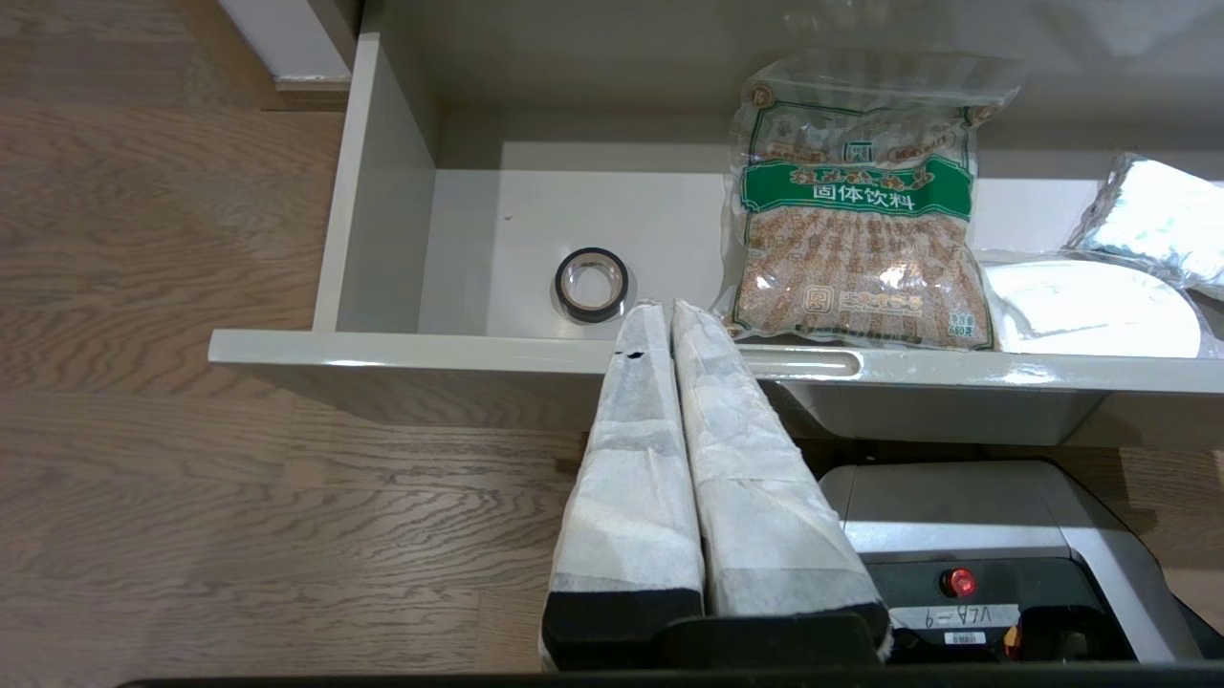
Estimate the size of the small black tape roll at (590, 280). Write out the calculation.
Actual span ≈ 6.7 cm
Edge pixels: (590, 247), (590, 322)
Span in pixels = 322 - 247 = 75 px
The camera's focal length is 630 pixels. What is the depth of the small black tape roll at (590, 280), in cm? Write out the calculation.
Depth = focal length × actual span / span in pixels = 630 × 6.7 / 75 = 56.3 cm
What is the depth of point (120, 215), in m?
1.035
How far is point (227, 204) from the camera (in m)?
1.034
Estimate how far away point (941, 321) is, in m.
0.471
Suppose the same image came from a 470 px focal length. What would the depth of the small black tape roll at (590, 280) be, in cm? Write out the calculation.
Depth = focal length × actual span / span in pixels = 470 × 6.7 / 75 = 42.0 cm
